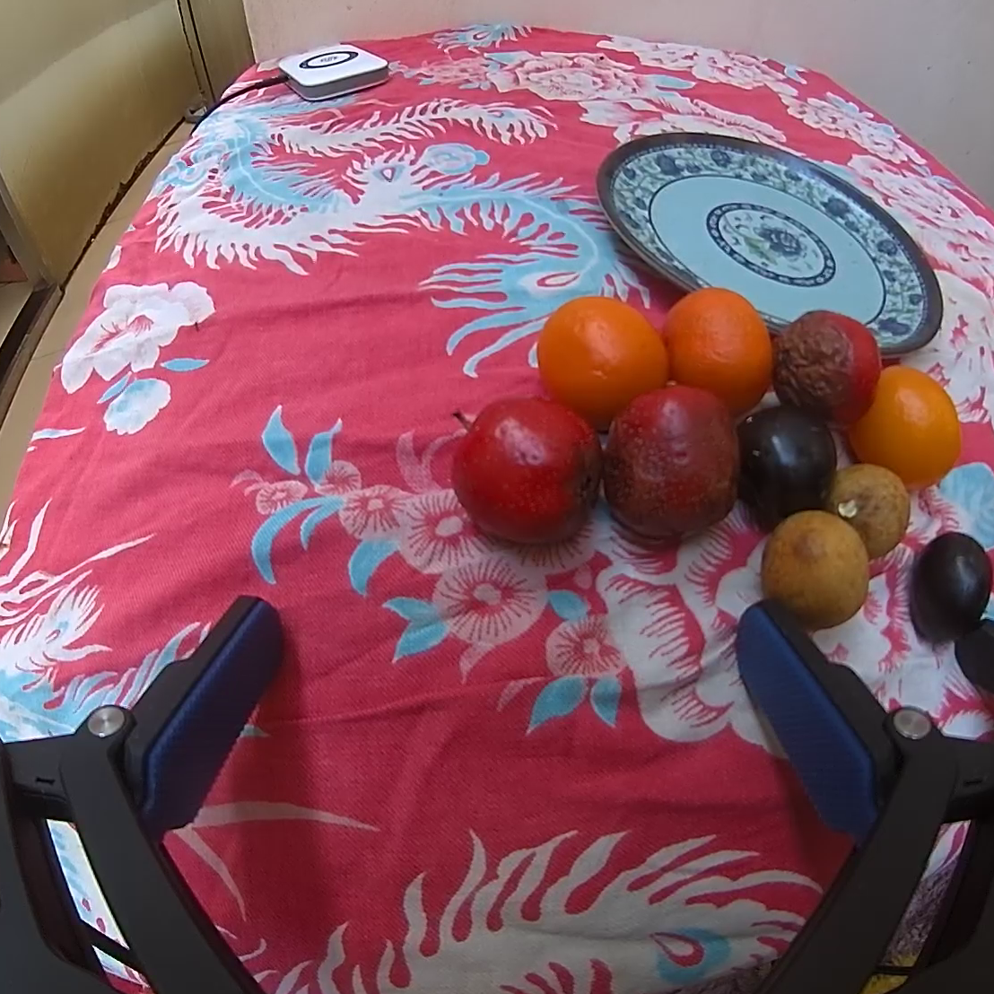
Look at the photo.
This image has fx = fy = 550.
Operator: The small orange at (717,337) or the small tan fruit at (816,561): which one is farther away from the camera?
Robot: the small orange
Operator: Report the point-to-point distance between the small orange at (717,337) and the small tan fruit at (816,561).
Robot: 5.7 cm
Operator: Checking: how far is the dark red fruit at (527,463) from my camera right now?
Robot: 10.4 cm
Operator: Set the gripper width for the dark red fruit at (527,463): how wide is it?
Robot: 3.0 cm
